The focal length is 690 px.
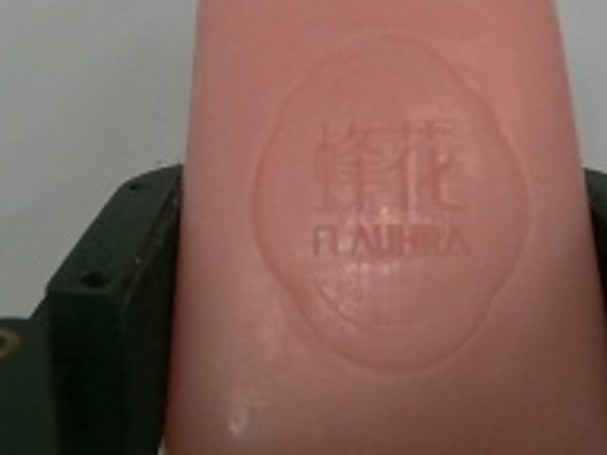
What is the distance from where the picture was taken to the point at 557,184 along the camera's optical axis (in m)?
0.08

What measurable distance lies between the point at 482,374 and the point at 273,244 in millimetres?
28

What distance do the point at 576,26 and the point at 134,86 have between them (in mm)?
96

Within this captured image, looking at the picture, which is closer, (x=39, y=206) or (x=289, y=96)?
(x=289, y=96)

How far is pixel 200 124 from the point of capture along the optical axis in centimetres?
8.8

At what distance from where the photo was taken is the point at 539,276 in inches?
3.16

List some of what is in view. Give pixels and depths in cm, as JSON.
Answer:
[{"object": "pink soap bar", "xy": [396, 251], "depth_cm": 8.0}]

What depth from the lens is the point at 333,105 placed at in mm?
85

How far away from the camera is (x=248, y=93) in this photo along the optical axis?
3.41 inches

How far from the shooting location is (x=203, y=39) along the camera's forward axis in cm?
9.2

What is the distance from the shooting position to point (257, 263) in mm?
81

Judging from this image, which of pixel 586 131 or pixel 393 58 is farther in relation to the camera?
pixel 586 131

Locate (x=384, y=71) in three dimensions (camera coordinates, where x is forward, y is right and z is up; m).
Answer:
(0.086, 0.010, 0.020)

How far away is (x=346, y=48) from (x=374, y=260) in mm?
28

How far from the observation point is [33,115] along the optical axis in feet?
0.45

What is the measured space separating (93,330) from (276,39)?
0.04 m

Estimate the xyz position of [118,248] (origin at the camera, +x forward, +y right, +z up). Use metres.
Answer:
(0.077, -0.021, -0.002)

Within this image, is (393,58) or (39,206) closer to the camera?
(393,58)
